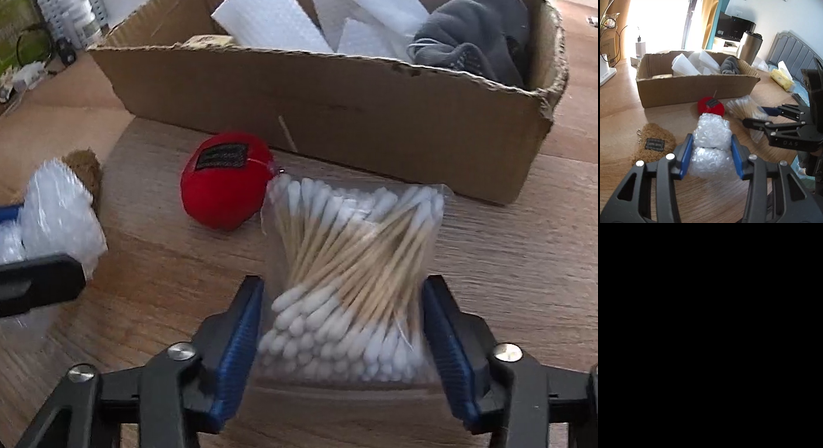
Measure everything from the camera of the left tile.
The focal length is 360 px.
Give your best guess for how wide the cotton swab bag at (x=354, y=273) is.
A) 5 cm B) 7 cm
A)
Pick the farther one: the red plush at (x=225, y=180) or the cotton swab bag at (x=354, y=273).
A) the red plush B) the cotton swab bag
A)
